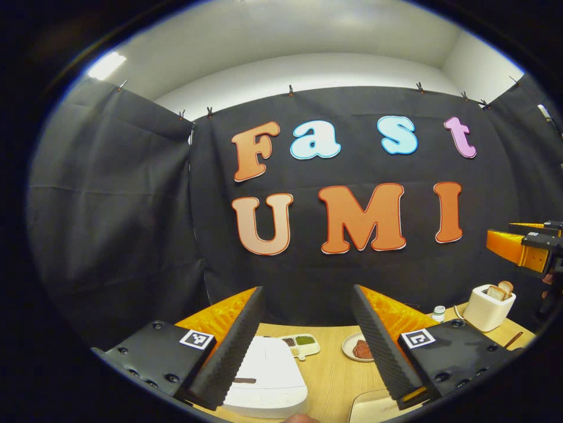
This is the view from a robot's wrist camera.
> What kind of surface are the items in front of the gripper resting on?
The items are resting on a light wooden tabletop.
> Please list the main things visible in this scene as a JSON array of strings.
["gripper jaws", "black curtain", "decorative letters", "wooden table", "white toaster", "bread slices", "plate with brown food", "compartment tray", "white appliance"]
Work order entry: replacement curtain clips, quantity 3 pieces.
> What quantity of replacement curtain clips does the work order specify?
3 pieces
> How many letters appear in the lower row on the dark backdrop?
Three letters
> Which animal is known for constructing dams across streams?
The beaver is known for constructing dams across streams.
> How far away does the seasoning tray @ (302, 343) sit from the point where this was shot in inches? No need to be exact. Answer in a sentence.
It's about 21 inches away.
